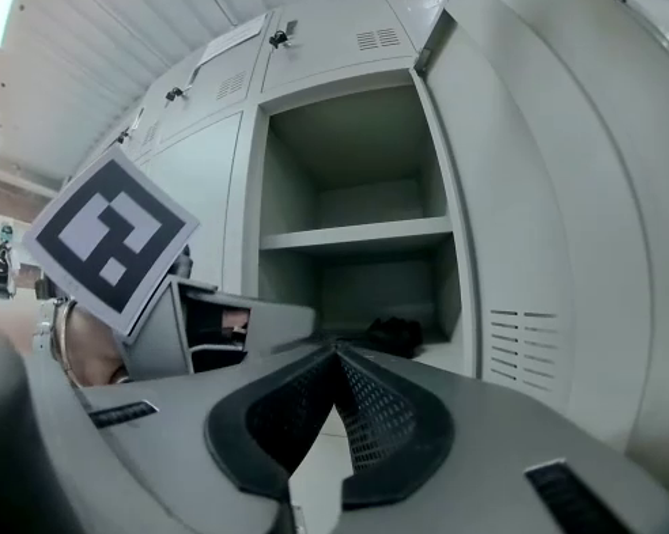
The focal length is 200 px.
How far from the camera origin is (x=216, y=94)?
29.0 cm

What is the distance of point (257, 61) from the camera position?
0.271 meters

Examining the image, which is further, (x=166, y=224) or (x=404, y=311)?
(x=404, y=311)

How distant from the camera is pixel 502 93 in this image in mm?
98

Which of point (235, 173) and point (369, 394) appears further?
point (235, 173)

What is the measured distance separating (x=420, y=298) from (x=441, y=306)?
4.04 inches

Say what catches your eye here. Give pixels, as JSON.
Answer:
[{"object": "umbrella", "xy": [392, 333]}]

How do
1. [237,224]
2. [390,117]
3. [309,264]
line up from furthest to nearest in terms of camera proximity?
[309,264]
[390,117]
[237,224]

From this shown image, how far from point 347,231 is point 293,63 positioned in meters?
0.313

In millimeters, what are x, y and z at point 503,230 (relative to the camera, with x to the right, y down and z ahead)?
(138, -26, 137)

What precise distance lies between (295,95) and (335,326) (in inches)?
23.25

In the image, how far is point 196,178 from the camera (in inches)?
10.74

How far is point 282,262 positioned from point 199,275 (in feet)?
0.476

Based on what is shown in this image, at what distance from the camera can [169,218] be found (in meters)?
0.083

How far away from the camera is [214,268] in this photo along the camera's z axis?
0.811 feet

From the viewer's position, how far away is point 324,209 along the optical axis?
0.641 m

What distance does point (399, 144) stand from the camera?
0.394m

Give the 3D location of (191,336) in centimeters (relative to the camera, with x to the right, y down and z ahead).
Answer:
(-8.0, 4.1, 10.1)
